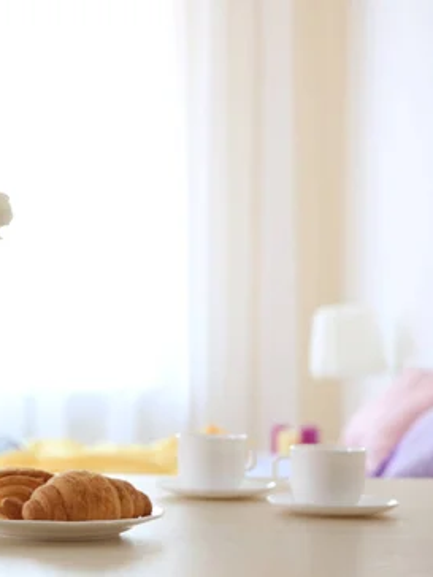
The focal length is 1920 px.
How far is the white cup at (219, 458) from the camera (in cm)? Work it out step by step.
Opposite edges: (177, 461), (252, 461)
True span: about 8.7 cm
Span in the image = 252 - 177 = 75 px
Depth = focal length * true span / span in the image = 1920 * 8.7 / 75 = 222.7 cm
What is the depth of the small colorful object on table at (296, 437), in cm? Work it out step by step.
Opposite edges: (270, 439), (319, 440)
True span: about 14.4 cm
Span in the image = sqrt((319 - 270)^2 + (440 - 439)^2) = 49 px
Depth = focal length * true span / span in the image = 1920 * 14.4 / 49 = 564.2 cm
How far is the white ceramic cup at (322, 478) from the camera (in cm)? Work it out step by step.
Opposite edges: (288, 476), (365, 476)
True span: about 8.3 cm
Span in the image = 365 - 288 = 77 px
Depth = focal length * true span / span in the image = 1920 * 8.3 / 77 = 207.0 cm
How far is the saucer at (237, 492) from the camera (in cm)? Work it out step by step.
Opposite edges: (157, 486), (276, 486)
True span: about 13.7 cm
Span in the image = 276 - 157 = 119 px
Depth = focal length * true span / span in the image = 1920 * 13.7 / 119 = 221.0 cm
